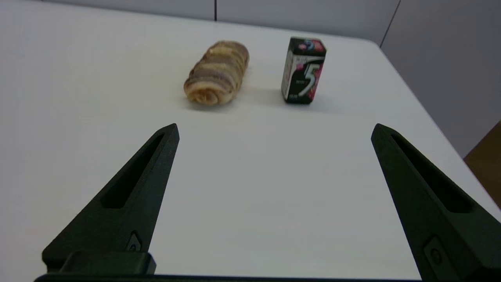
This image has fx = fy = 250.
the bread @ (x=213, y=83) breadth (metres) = 0.07
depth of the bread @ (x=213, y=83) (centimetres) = 31
